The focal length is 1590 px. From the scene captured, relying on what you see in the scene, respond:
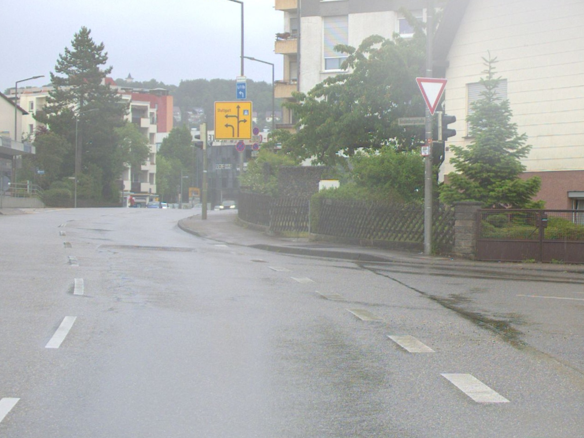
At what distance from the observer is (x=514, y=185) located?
104 ft

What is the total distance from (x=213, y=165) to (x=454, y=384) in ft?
166

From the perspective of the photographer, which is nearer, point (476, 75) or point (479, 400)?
point (479, 400)

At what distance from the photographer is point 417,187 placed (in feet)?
119

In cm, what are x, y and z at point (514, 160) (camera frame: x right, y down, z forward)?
(447, -117, 3192)

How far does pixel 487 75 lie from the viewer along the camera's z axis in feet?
124

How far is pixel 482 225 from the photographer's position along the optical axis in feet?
102

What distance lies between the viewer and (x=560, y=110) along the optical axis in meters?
35.1

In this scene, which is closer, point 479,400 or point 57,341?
point 479,400

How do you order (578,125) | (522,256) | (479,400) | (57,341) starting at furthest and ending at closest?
(578,125), (522,256), (57,341), (479,400)

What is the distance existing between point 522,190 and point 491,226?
1255mm

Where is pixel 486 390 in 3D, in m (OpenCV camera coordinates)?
(1.43, 1.25, 11.67)

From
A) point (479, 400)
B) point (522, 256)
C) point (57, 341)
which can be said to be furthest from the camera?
point (522, 256)

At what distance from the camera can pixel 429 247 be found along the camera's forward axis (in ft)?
106

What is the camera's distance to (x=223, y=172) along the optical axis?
62.5 m

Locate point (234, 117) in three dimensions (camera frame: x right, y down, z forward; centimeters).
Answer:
(-225, -395, 6253)

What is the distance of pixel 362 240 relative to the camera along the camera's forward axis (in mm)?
34041

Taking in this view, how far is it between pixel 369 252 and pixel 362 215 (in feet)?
11.1

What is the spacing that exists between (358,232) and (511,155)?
4320 millimetres

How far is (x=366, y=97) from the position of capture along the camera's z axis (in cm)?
4249

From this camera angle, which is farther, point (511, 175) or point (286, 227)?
point (286, 227)

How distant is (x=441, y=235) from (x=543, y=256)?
96.2 inches

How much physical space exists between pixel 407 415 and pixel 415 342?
4.40m
